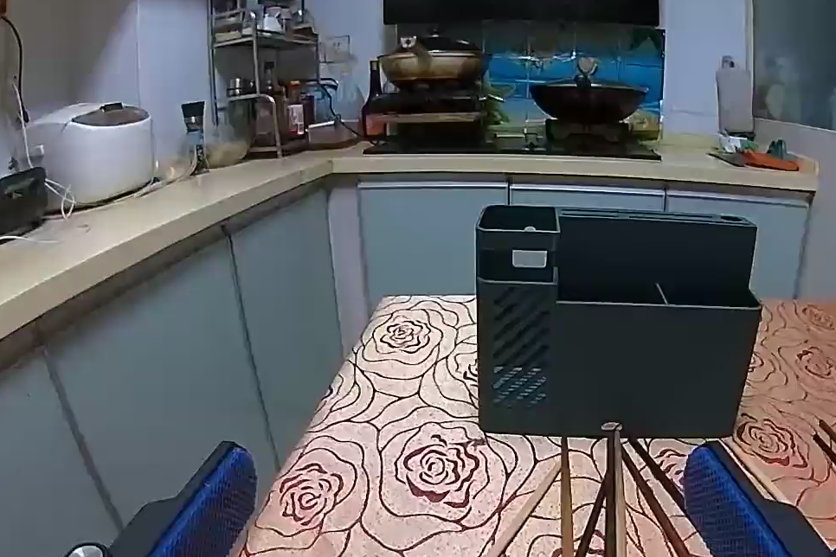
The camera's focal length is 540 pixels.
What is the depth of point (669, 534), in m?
0.297
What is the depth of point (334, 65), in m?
1.685
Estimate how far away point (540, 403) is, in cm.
39.9
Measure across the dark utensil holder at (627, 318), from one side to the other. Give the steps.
True size ≈ 15.7 cm
Edge pixels: (612, 420), (621, 213)
Size in the image = √((621 - 612)² + (420 - 213)²) = 207 px
